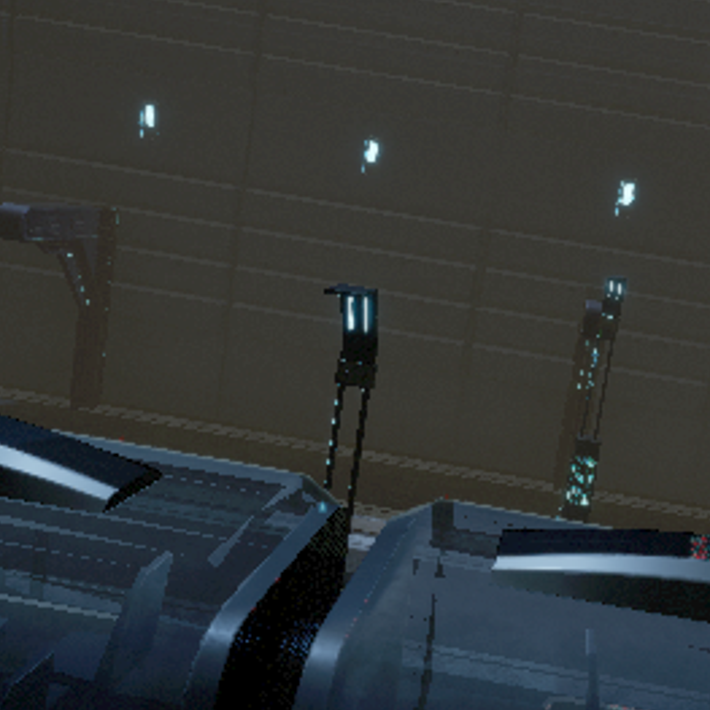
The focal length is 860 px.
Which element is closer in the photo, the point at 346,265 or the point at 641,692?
the point at 641,692

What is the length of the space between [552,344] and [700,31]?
806 cm

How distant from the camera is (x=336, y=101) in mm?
20837

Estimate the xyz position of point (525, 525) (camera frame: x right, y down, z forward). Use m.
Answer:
(3.67, 3.59, 18.10)

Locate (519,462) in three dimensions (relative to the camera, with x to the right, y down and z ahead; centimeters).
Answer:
(418, 268, 2125)

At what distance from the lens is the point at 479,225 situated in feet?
68.1

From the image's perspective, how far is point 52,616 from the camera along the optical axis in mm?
6486

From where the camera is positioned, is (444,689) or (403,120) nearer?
(444,689)

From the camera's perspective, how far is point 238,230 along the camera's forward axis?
22276 millimetres

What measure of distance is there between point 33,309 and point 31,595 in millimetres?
12159

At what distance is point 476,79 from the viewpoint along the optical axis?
19798 millimetres

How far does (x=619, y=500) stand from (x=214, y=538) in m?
9.48

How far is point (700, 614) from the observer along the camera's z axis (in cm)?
395

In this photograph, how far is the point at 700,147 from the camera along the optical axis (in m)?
18.6

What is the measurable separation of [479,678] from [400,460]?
9.47 m

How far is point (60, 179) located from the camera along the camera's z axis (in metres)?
22.9

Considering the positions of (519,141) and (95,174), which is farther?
(95,174)

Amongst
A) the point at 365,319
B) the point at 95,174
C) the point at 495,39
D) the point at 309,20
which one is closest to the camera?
the point at 365,319

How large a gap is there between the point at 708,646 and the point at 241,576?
773 centimetres

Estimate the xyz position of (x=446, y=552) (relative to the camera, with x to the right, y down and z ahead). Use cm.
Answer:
(184, 371, 1654)

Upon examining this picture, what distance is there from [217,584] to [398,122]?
37.4 feet

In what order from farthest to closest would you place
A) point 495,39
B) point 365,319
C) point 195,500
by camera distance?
point 495,39, point 195,500, point 365,319

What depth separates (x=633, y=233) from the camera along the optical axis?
1959 centimetres
